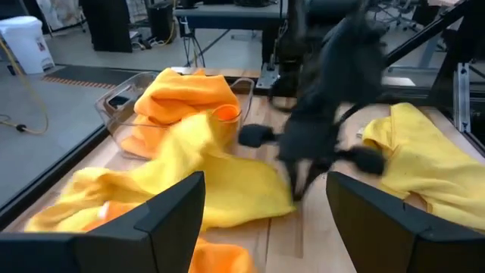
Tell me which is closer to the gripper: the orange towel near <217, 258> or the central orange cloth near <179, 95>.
The orange towel.

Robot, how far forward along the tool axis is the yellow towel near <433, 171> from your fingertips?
Around 22.8 cm.

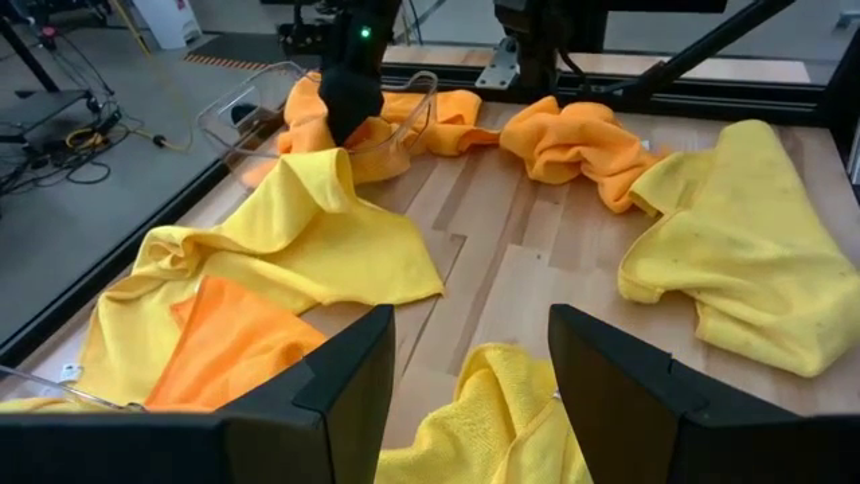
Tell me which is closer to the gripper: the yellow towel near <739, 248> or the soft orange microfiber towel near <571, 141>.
The yellow towel.

